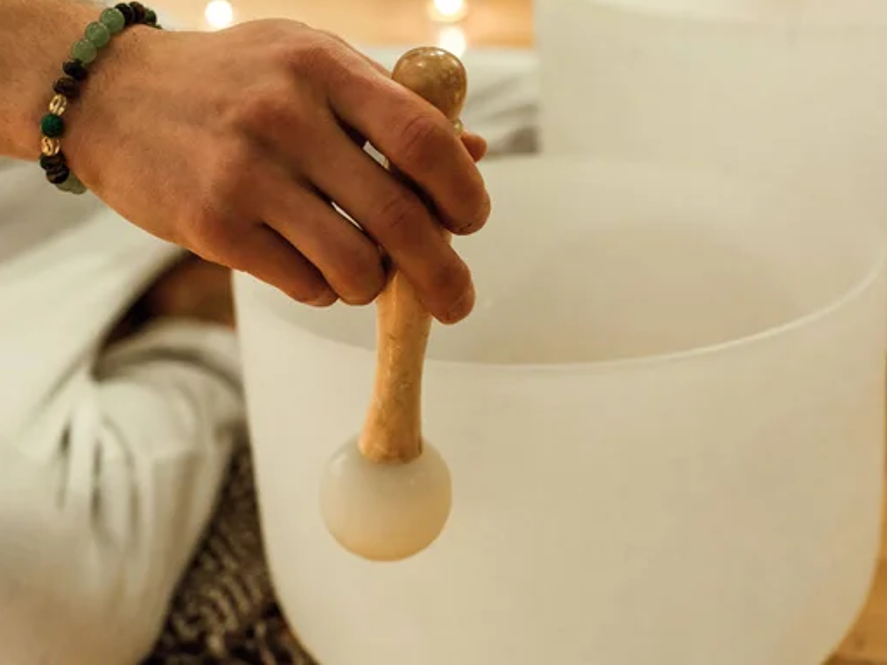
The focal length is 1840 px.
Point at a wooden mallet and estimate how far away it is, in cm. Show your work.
Location: (390, 442)
Edges: (376, 560), (435, 51)
Apparent span = √((435 − 376)² + (560 − 51)²) = 512 px
Actual span ≈ 19.0 cm
Distance = focal length × actual span / apparent span = 1840 × 19.0 / 512 = 68.3 cm
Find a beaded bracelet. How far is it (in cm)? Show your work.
Location: (73, 87)
Edges: (45, 177), (118, 4)
Apparent span = √((118 − 45)² + (177 − 4)²) = 188 px
Actual span ≈ 6.8 cm
Distance = focal length × actual span / apparent span = 1840 × 6.8 / 188 = 66.6 cm
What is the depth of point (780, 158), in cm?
97.5
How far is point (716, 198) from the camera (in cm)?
91.2
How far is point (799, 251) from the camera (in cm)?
88.0
